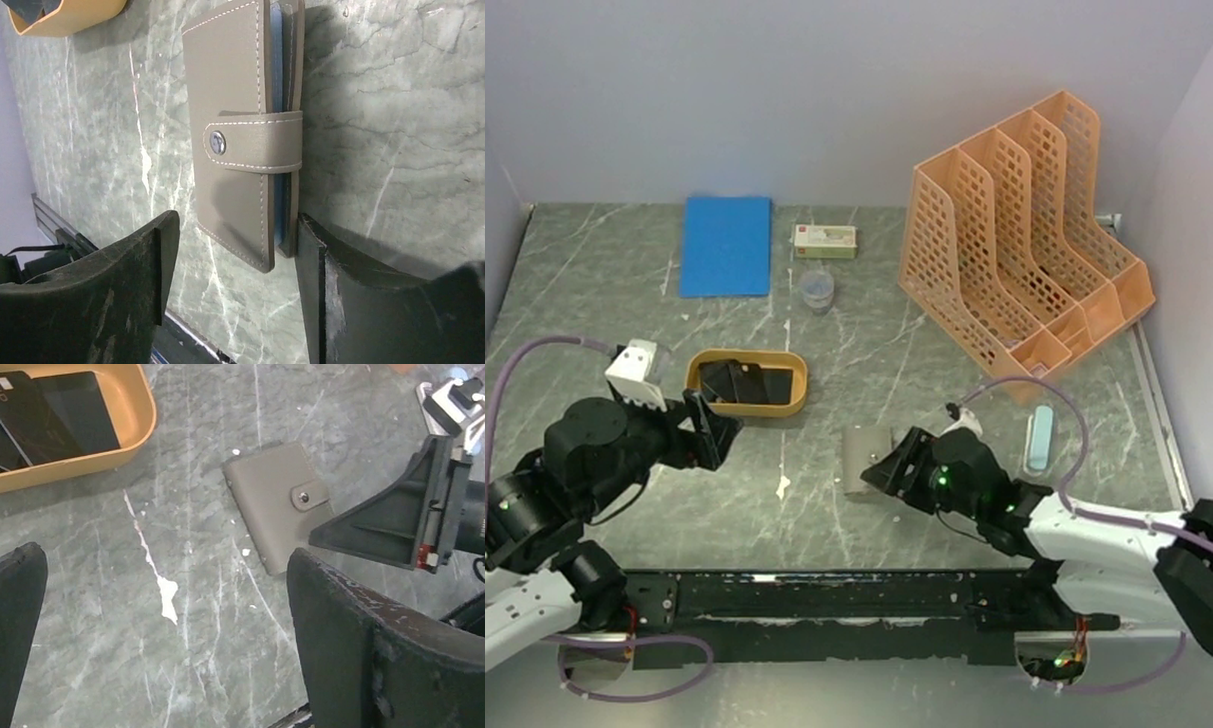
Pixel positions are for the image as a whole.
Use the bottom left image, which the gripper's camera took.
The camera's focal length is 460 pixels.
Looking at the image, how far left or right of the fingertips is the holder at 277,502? Roughly 86 mm right.
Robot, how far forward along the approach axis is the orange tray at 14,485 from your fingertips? Roughly 129 mm ahead of the tips.
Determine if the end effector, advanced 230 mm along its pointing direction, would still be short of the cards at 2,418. no
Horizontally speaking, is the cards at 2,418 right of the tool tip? no
